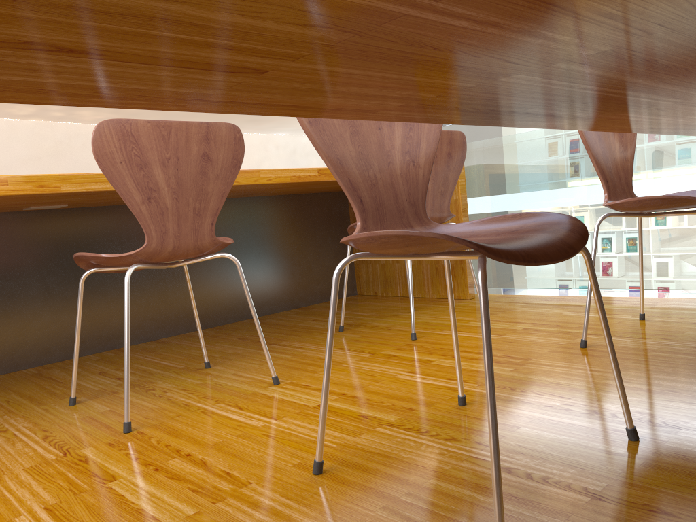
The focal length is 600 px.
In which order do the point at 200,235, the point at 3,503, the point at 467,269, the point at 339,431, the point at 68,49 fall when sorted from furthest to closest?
1. the point at 467,269
2. the point at 200,235
3. the point at 339,431
4. the point at 3,503
5. the point at 68,49

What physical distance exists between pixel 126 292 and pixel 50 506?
0.50 meters

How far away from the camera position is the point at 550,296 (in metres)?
2.58

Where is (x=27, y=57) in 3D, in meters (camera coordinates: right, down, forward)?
(-0.22, -0.14, 0.40)

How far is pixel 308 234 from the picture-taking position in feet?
9.86

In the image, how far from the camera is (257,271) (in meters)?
2.80

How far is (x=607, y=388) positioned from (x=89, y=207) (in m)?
1.89

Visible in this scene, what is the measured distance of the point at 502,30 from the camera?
17.8 inches

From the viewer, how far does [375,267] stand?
311 centimetres

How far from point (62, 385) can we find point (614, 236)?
2.05 meters

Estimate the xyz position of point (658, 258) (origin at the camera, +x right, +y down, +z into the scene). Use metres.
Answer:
(1.17, -0.01, 2.27)

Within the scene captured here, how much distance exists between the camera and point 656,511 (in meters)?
0.80

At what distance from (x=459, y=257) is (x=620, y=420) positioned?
47 centimetres

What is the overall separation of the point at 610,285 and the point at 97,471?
2.00 m

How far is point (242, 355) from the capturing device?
2006mm

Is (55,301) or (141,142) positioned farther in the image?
(55,301)

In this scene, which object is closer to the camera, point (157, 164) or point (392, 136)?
point (392, 136)

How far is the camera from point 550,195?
2.52 metres

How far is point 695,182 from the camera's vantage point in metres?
2.16

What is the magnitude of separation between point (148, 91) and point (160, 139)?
2.97 feet

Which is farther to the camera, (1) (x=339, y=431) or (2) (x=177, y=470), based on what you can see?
(1) (x=339, y=431)

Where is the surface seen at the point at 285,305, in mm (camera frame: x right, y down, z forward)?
(-303, 215, 2906)

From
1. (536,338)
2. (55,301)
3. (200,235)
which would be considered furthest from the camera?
(55,301)
